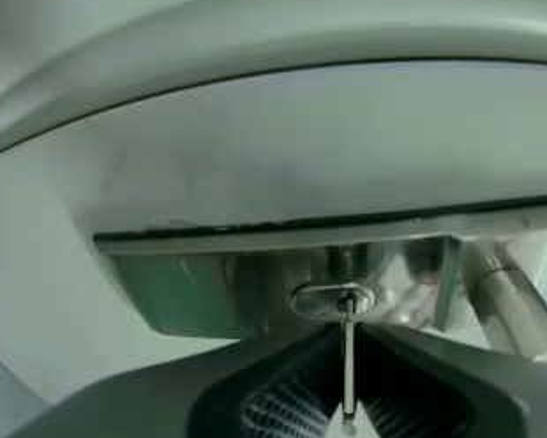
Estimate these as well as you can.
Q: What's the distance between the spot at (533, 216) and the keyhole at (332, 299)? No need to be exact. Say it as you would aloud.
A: ten centimetres
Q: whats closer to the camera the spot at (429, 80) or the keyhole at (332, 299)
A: the spot at (429, 80)
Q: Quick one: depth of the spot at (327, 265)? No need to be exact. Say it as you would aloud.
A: eleven centimetres
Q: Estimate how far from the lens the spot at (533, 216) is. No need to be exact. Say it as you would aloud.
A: seven centimetres
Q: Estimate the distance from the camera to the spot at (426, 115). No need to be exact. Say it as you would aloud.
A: seven centimetres
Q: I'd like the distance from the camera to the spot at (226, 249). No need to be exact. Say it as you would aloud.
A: twelve centimetres
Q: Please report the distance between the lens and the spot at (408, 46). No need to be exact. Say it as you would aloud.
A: six centimetres
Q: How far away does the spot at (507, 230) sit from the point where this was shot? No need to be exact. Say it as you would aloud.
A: eight centimetres
